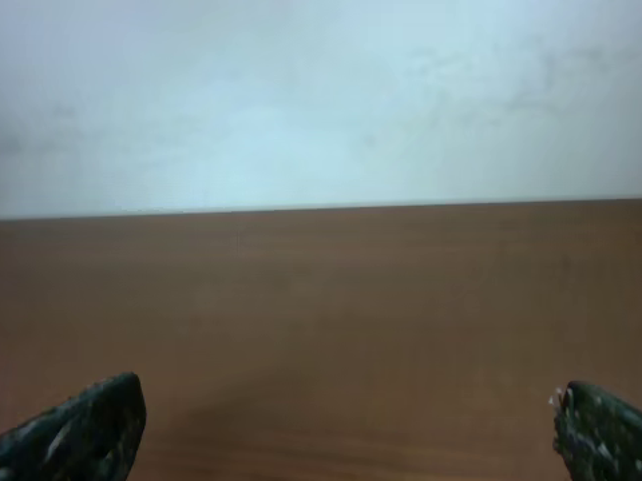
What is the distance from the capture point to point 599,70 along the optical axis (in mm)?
501

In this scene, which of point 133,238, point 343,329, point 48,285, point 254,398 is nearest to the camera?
point 254,398

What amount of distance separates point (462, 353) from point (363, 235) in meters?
0.237

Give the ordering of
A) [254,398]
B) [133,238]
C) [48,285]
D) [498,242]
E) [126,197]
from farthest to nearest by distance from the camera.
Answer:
[126,197] → [133,238] → [48,285] → [498,242] → [254,398]

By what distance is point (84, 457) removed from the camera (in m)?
0.079

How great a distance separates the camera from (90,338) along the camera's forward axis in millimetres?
458

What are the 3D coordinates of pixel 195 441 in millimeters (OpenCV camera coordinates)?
(-91, 149, 328)

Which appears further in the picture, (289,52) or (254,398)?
(289,52)

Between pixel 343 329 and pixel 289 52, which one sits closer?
pixel 343 329

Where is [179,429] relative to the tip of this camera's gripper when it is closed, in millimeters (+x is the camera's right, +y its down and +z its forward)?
(-114, 110, 245)

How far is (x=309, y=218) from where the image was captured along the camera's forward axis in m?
0.630

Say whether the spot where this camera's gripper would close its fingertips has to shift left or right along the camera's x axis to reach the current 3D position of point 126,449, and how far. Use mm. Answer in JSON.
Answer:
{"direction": "left", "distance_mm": 47}

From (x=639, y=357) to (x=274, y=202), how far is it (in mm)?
506

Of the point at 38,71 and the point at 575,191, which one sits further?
the point at 38,71

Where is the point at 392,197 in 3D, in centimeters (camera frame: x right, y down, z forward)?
(10.7, -6.4, 63.6)

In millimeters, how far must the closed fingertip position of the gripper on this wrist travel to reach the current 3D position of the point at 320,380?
278

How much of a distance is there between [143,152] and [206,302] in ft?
1.056

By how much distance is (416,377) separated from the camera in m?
0.344

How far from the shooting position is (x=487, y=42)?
20.25 inches

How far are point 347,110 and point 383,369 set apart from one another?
0.367 metres

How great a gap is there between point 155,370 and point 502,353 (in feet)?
0.996

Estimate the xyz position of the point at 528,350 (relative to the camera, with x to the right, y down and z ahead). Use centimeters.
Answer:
(17.4, 9.2, 34.9)

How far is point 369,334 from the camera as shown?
1.304ft

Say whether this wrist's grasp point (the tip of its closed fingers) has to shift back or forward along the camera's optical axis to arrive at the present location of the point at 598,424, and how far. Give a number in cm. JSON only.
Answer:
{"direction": "back", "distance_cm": 1.8}

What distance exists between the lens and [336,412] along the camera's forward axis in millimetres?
330

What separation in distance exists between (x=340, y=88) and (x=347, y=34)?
0.222 ft

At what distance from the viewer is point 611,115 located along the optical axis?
0.521 meters
